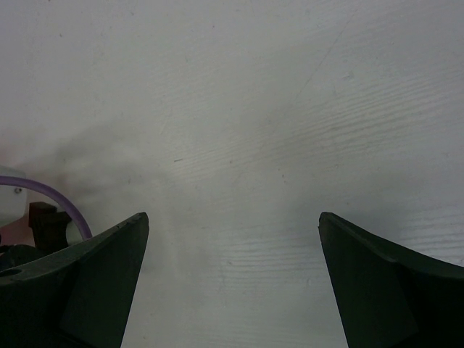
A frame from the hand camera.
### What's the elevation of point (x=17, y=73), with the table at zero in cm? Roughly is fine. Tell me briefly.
It's 0 centimeters up.

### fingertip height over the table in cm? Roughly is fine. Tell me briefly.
The tips are 6 centimeters up.

